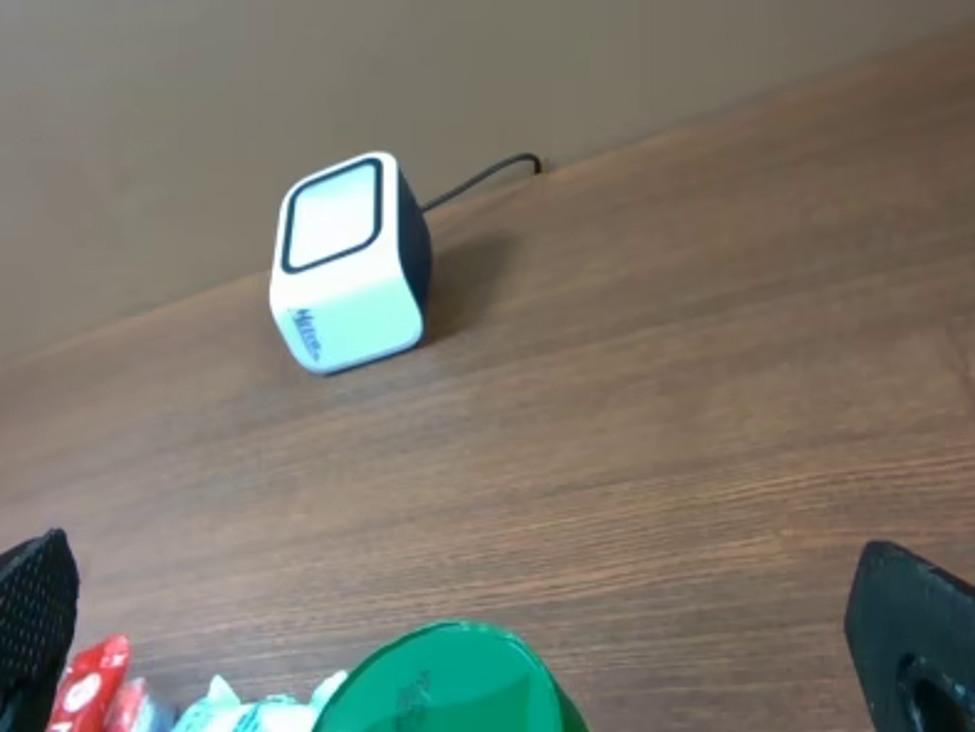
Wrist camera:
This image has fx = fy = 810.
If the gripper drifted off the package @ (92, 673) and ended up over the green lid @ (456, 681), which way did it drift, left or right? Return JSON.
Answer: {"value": "right"}
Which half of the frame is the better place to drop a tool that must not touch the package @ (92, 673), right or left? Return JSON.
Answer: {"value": "right"}
